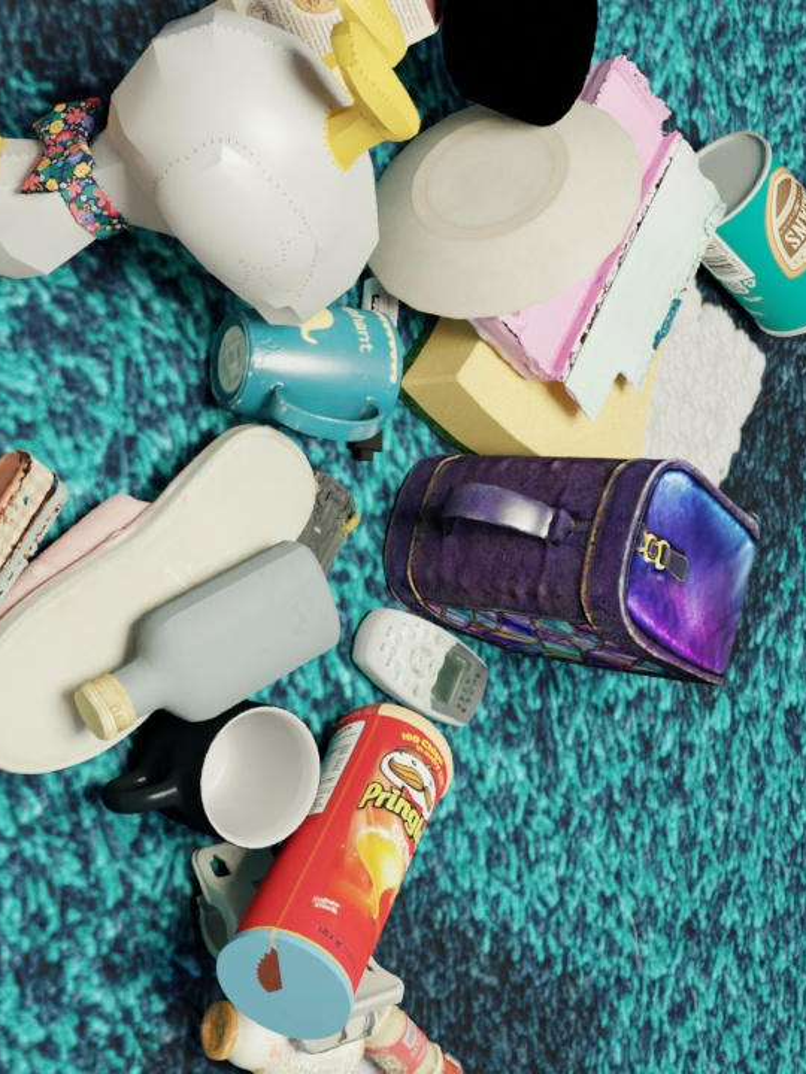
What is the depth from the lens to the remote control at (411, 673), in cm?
97.6
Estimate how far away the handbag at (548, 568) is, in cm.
93.9
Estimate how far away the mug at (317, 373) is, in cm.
86.8
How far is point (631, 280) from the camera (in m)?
0.94
